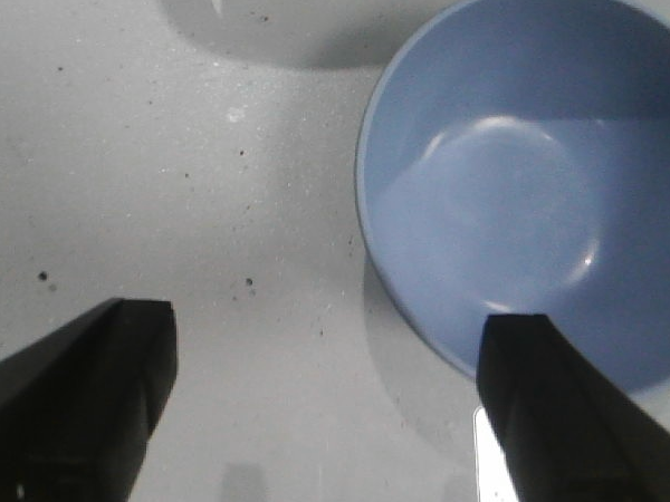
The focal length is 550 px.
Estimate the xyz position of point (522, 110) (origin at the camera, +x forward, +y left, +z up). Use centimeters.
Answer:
(22.5, -7.8, 5.8)

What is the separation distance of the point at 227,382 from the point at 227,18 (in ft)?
0.497

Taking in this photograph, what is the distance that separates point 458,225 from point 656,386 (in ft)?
0.296

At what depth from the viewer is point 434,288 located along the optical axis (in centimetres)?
22.5

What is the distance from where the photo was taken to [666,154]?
0.667 ft

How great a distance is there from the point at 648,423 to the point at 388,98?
13.1cm

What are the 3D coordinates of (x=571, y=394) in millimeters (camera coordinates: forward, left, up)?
(86, -36, -22)

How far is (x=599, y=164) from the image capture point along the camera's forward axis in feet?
0.728

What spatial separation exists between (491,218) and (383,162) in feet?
0.183

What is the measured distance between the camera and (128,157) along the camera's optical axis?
22.2 centimetres

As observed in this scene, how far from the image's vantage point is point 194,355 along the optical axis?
0.707ft

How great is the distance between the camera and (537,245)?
0.227 metres

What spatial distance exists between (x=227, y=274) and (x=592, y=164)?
15.5 cm

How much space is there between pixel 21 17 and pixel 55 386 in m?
0.207

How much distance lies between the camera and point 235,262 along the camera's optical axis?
0.723 ft

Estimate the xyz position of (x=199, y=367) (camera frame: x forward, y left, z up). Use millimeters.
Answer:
(215, 52, -45)

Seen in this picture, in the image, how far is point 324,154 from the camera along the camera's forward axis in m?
0.228

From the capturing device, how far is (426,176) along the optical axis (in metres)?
0.227
